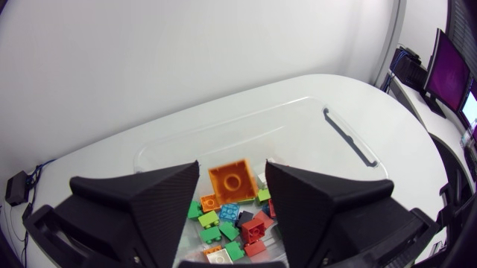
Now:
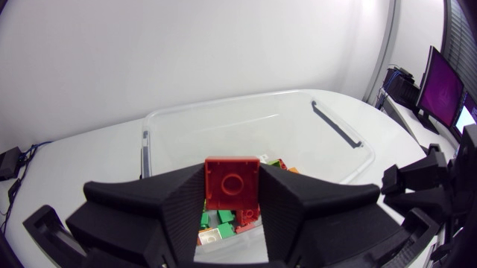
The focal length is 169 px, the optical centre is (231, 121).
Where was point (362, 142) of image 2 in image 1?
[377, 163]
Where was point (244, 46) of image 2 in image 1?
[243, 36]
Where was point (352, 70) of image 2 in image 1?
[358, 50]
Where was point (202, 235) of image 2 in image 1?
[210, 255]
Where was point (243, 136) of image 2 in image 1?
[248, 153]
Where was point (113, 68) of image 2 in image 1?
[101, 79]
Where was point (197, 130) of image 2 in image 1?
[196, 156]
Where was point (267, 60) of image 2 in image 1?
[269, 48]
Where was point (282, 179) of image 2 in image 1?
on the gripper
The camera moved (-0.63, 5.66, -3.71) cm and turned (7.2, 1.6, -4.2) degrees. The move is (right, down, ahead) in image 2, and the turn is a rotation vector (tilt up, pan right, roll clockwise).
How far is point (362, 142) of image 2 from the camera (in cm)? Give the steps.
Same point in image 1: (377, 163)
Lens distortion: too large to triangulate
Depth by eye ≈ 19.2 cm
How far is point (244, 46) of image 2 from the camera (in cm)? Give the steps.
Same point in image 1: (243, 36)
Lens distortion: too large to triangulate
Depth by eye ≈ 50.5 cm
